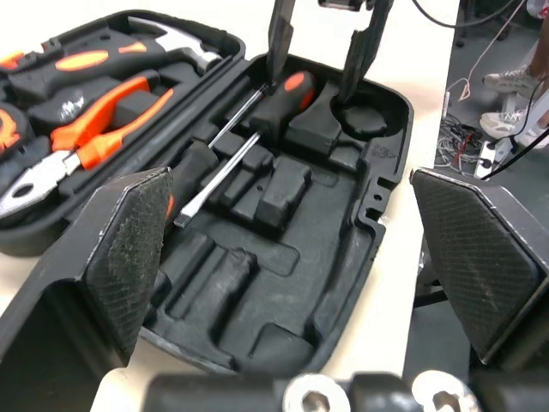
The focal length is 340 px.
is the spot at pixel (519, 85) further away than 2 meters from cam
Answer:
No
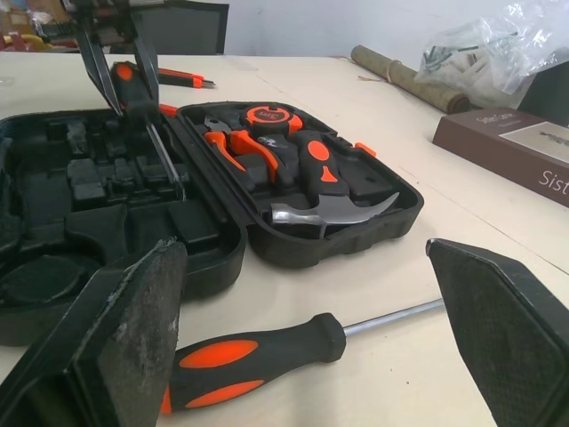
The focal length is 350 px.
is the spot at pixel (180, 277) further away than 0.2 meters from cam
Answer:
No
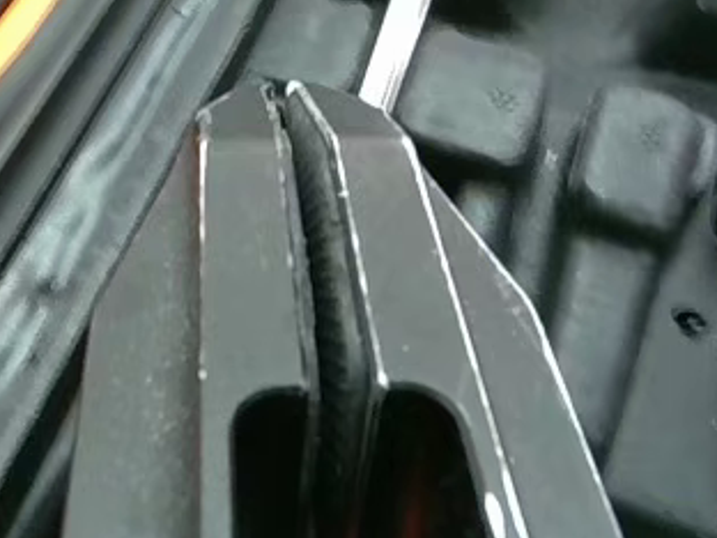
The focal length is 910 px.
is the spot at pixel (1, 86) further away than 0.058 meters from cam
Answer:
Yes
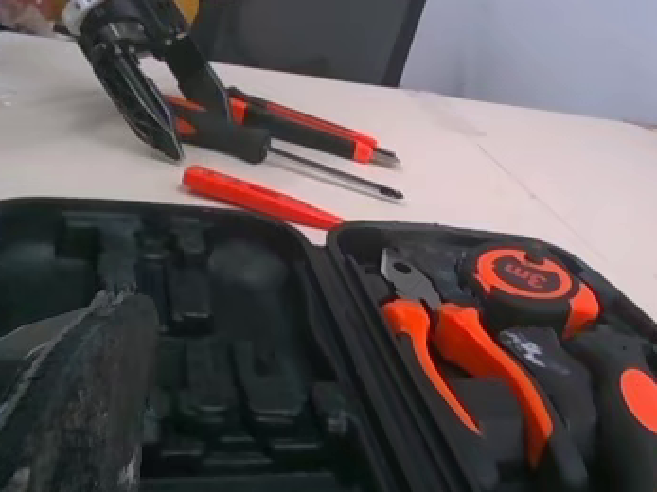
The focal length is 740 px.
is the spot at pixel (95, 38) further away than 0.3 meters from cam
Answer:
Yes
